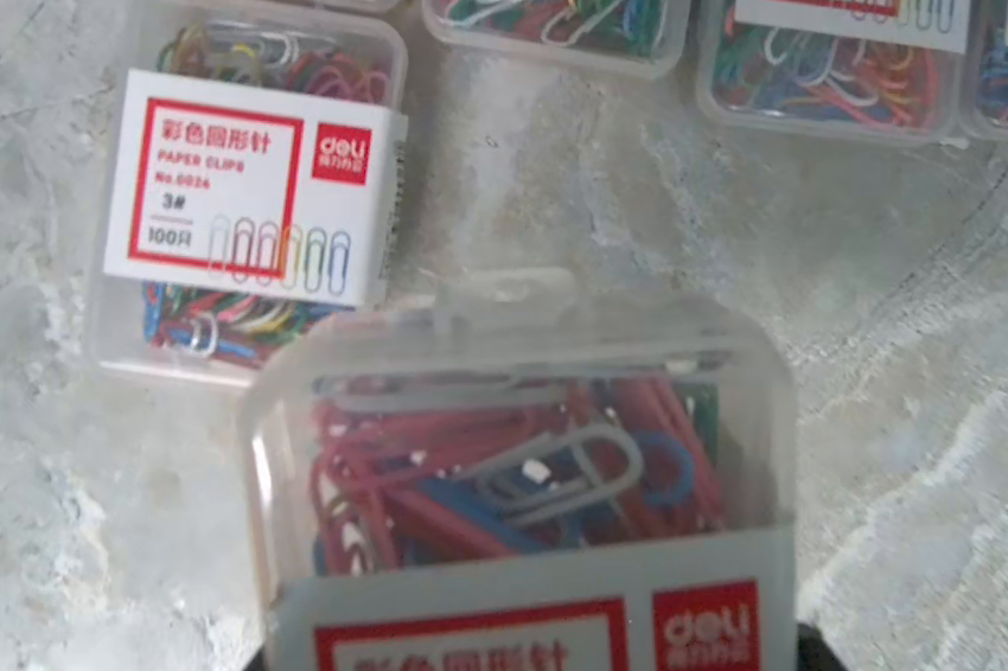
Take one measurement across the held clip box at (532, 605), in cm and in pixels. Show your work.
Real size: about 4.9 cm
Endpoints: (265, 605), (795, 605)
Apparent size = 795 - 265 = 530 px
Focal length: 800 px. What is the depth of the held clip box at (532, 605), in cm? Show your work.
Distance = focal length * real size / apparent size = 800 * 4.9 / 530 = 7.4 cm
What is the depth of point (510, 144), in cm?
17.8
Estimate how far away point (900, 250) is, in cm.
18.4
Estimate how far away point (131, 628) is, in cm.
17.1
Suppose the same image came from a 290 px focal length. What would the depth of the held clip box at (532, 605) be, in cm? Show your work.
Distance = focal length * real size / apparent size = 290 * 4.9 / 530 = 2.7 cm
